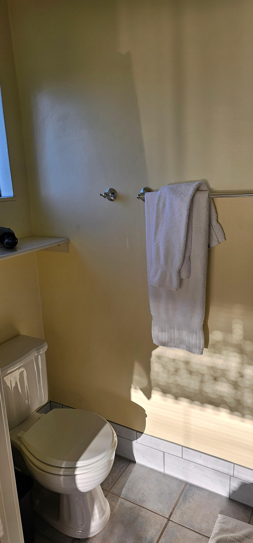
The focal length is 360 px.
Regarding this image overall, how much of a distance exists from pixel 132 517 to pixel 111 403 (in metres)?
0.51

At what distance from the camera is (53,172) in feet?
5.75

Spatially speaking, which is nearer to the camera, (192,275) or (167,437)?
(192,275)

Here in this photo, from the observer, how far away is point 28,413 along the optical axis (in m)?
1.68

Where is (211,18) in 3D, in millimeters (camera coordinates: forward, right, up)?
(1254, 299, 884)

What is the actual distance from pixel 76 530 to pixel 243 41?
199 cm

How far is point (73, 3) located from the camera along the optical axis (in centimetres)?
150

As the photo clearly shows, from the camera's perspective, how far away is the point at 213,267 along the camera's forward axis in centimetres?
146

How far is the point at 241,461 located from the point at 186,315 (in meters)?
0.72

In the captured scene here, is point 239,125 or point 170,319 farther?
point 170,319

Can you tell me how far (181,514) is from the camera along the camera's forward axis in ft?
5.16

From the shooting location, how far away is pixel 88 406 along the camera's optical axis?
198 cm

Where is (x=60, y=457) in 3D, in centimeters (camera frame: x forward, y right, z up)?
(138, -25, -72)

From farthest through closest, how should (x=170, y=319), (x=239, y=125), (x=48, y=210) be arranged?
(x=48, y=210) → (x=170, y=319) → (x=239, y=125)

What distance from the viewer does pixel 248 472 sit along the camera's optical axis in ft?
5.15

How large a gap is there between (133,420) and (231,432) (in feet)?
1.66

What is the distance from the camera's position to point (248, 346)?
1.46m

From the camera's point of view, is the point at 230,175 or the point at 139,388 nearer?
the point at 230,175

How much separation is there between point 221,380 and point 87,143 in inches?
47.3

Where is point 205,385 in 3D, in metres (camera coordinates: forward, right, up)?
(1.59, 0.35, -0.51)

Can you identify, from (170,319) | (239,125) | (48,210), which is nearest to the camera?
(239,125)

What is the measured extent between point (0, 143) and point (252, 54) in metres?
1.16

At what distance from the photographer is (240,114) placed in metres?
1.28
